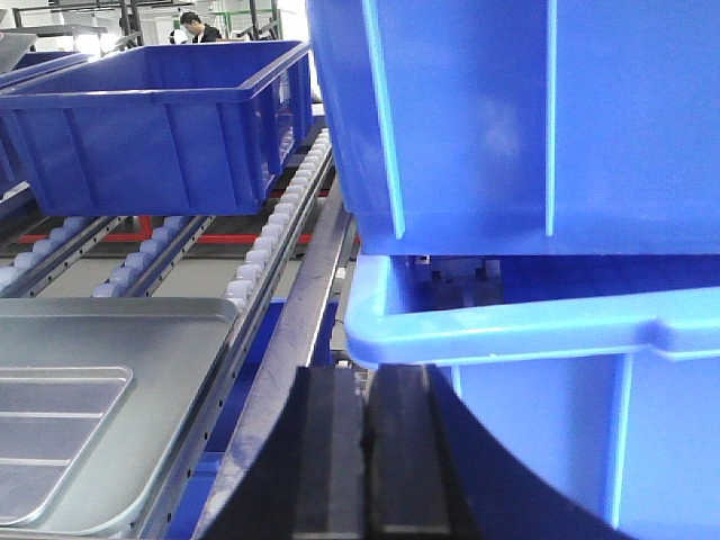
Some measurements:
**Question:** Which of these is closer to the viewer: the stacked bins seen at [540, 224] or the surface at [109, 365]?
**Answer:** stacked bins seen at [540, 224]

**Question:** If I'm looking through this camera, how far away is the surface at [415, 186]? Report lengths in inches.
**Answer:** 11.0

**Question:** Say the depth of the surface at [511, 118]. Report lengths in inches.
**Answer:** 9.8

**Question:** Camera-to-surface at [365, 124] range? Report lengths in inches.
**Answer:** 10.4

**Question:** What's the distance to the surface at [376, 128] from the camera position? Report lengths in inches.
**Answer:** 10.4

